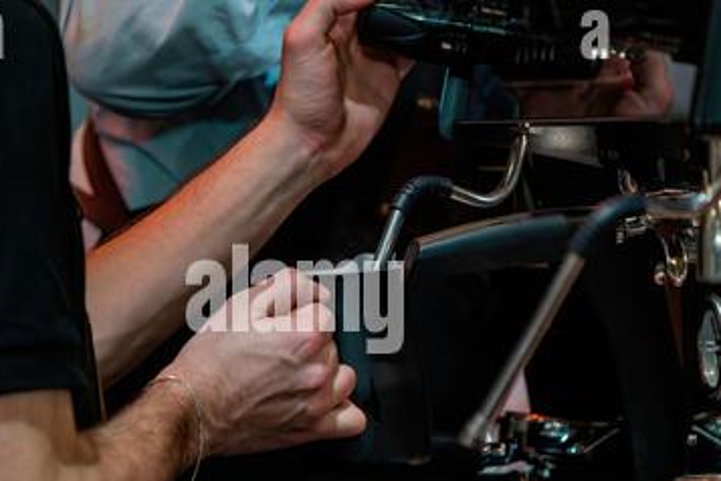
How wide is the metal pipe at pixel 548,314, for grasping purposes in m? 0.01
